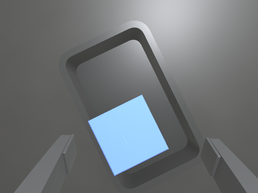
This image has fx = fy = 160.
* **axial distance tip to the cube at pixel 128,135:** 2.2 centimeters
